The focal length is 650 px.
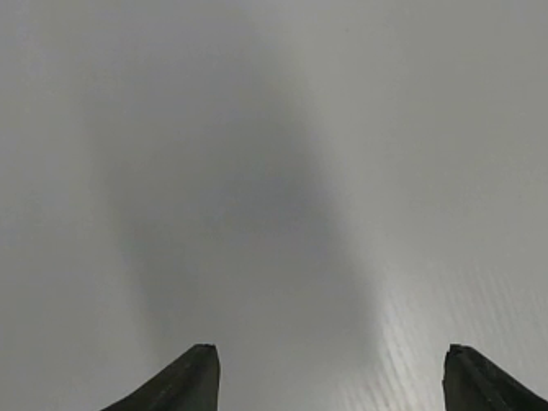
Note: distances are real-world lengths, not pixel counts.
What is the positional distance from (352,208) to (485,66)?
10.3cm

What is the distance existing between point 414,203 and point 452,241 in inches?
1.09

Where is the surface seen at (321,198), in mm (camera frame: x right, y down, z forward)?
(25, -3, 336)

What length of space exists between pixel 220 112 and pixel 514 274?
0.574 feet

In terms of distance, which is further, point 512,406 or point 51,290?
point 51,290

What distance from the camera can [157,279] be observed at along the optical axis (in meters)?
0.336

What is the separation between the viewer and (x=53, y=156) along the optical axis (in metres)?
0.347

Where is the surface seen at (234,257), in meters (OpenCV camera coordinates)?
(-0.020, 0.027, 0.335)

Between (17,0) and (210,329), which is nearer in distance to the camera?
(210,329)

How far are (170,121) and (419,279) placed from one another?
15.2cm

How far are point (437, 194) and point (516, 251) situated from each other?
0.051 metres

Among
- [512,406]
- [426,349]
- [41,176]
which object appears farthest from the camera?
[41,176]

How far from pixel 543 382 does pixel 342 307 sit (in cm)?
11.3

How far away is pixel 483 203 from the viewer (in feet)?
1.082

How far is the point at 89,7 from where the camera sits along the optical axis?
1.163 feet

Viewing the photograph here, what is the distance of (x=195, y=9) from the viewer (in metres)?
0.351

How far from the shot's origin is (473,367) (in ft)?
0.395

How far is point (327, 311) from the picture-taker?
0.329 m

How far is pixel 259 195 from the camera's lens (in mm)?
338

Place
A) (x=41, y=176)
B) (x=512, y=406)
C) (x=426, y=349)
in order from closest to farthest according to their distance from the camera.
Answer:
(x=512, y=406) < (x=426, y=349) < (x=41, y=176)

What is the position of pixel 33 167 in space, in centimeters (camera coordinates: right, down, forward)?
(-12.2, -1.8, 34.7)

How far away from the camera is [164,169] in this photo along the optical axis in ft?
1.123

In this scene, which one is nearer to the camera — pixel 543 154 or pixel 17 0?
pixel 543 154
